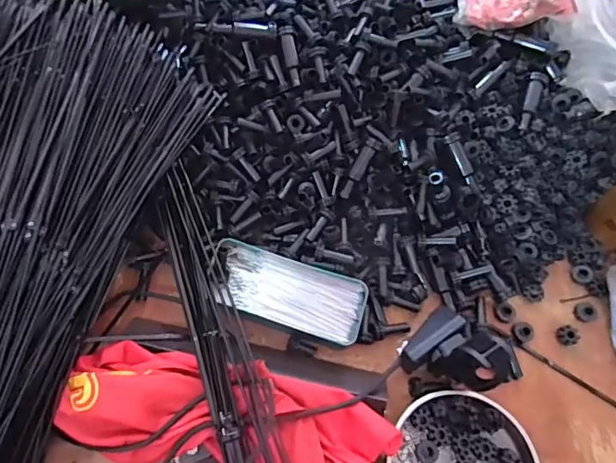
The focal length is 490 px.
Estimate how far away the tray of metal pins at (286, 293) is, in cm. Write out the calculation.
Edges: (224, 266), (365, 311)
True span ~ 14.4 cm
Apparent span = sqrt((365 - 224)**2 + (311 - 266)**2) = 148 px
Distance from the camera = focal length * true span / apparent span = 490 * 14.4 / 148 = 47.7 cm
